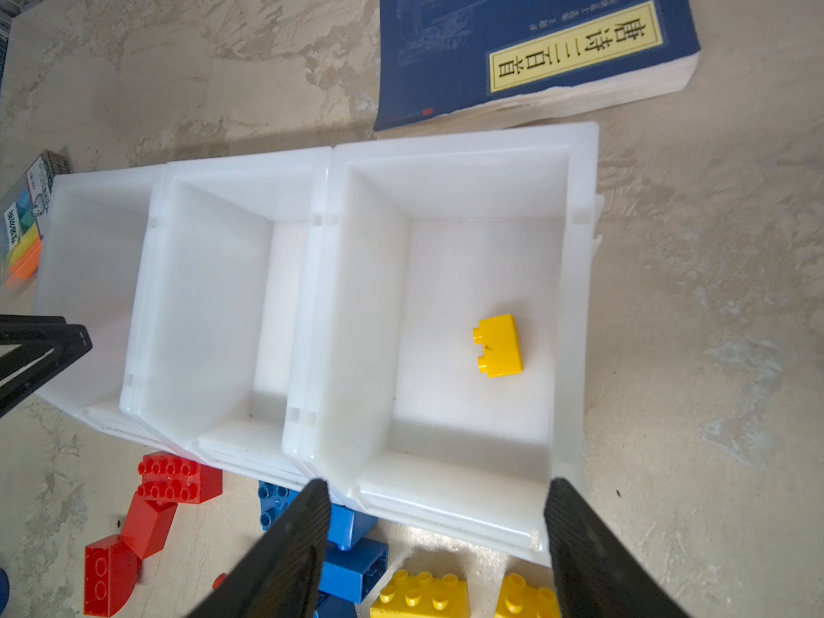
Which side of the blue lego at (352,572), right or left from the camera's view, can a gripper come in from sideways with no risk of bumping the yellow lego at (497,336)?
left
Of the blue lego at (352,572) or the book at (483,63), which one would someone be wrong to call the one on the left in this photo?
the book
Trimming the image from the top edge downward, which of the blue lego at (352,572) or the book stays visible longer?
the blue lego
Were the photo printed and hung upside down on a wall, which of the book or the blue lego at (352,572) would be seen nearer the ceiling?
the blue lego
